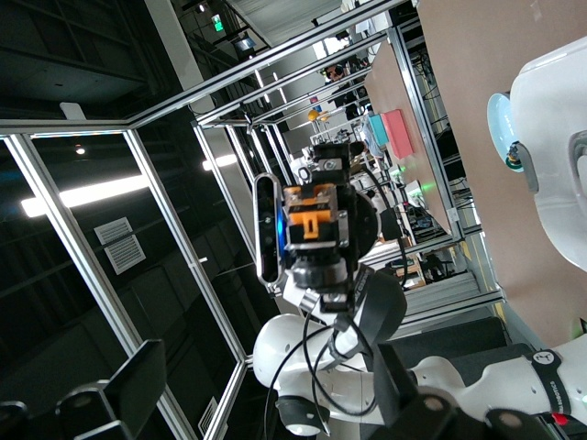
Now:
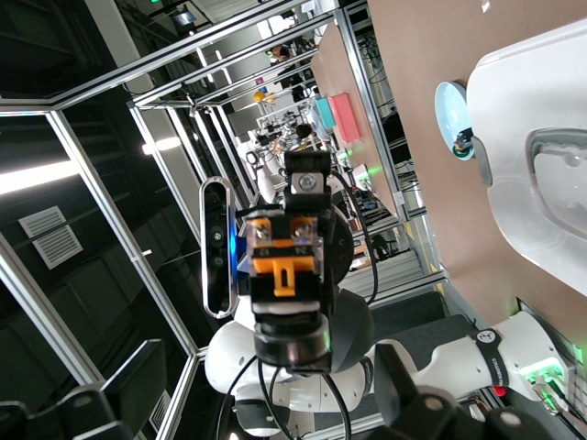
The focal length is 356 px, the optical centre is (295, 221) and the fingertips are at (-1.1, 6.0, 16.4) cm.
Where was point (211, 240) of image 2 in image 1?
[263, 223]
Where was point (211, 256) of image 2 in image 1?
[263, 235]
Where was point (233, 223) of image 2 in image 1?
[280, 211]
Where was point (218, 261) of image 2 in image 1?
[268, 240]
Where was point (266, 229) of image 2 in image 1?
[298, 194]
